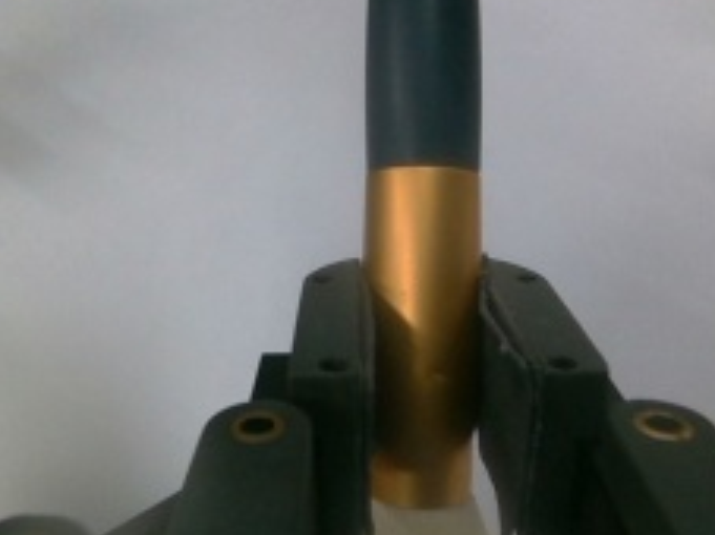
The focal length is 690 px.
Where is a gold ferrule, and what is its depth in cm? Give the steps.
Pixel: (420, 228)
Edge pixels: (423, 168), (423, 505)
Size in the image = 505 − 168 = 337 px
Physical size ≈ 4.3 cm
Depth = focal length × physical size ÷ size in the image = 690 × 4.3 ÷ 337 = 8.8 cm
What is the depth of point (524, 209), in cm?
22.1
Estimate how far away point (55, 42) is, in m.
0.378
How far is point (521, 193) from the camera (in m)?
0.225
